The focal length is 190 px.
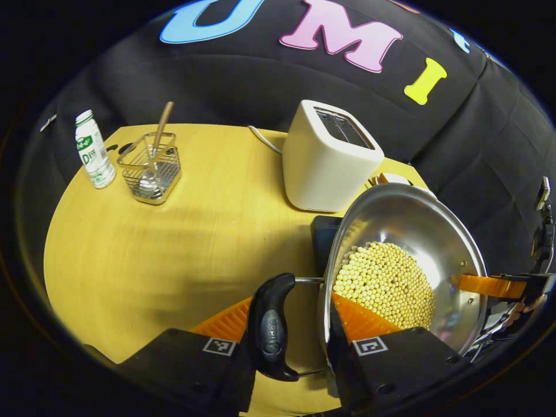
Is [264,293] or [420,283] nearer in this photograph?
[264,293]

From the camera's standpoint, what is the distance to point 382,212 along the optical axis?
0.640ft

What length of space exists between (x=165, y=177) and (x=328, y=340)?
1.134 feet

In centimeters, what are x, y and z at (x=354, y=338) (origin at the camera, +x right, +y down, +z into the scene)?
(3.5, 7.3, 6.4)

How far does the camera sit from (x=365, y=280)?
162mm

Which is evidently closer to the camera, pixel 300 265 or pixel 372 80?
pixel 300 265

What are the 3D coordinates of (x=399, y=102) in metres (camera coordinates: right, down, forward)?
(0.455, -0.480, 0.491)

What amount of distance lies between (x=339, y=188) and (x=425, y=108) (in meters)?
0.716

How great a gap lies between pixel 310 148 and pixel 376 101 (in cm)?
52.9

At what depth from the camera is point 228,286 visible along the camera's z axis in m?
0.232

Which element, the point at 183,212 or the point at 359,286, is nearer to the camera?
the point at 359,286

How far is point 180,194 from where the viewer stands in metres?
0.317

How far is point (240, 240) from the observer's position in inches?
11.23

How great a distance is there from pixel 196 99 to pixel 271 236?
538mm

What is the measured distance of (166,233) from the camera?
262mm

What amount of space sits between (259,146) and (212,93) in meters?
0.275

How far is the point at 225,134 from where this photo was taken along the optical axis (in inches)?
18.92

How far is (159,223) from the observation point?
0.269 m

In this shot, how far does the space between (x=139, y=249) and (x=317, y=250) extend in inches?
11.21

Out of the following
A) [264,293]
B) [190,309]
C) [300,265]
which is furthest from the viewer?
[300,265]

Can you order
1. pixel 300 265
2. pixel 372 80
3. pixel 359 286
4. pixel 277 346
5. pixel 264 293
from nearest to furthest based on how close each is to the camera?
pixel 277 346
pixel 264 293
pixel 359 286
pixel 300 265
pixel 372 80

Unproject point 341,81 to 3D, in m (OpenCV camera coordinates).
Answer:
(0.191, -0.476, 0.443)

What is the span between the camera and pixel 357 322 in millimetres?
80
